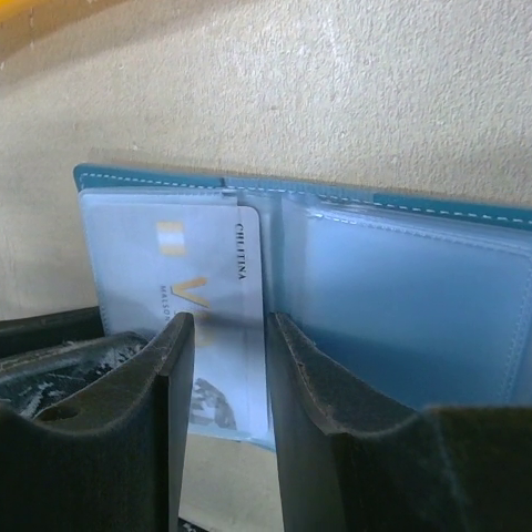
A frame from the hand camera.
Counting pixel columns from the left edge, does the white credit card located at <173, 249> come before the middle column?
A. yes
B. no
A
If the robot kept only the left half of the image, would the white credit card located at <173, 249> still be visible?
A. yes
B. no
A
